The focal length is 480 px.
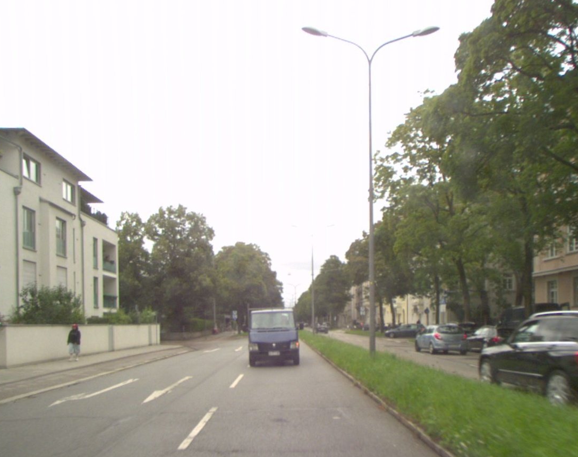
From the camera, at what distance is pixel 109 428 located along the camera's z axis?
7.67m

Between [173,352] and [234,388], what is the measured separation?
1905 cm

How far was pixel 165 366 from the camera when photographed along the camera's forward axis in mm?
19566

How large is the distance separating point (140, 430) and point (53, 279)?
23.0m

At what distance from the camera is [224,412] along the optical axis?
8608 millimetres

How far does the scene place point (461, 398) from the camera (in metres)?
6.87

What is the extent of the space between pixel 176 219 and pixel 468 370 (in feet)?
138

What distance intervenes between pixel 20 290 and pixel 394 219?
24325 millimetres

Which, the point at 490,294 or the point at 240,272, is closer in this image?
the point at 490,294

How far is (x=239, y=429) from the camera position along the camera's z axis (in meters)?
7.22

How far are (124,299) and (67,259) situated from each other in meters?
18.8

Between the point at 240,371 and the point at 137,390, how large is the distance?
481 cm

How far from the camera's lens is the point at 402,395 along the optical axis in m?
7.67

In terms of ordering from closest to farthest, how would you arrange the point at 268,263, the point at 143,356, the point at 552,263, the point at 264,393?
the point at 264,393 → the point at 143,356 → the point at 552,263 → the point at 268,263

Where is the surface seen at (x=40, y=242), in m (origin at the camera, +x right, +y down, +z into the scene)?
(-14.08, 0.85, 27.55)

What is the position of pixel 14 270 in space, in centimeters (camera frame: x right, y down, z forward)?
(-1401, 218, 2455)

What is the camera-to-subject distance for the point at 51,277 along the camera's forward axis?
1079 inches

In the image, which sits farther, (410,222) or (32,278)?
(410,222)

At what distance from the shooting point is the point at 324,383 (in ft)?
40.3

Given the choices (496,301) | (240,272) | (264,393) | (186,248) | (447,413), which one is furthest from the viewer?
(240,272)

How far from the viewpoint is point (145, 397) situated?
1125 cm

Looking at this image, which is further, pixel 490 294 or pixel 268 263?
pixel 268 263

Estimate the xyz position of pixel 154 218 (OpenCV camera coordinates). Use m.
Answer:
(-14.44, -0.83, 52.52)
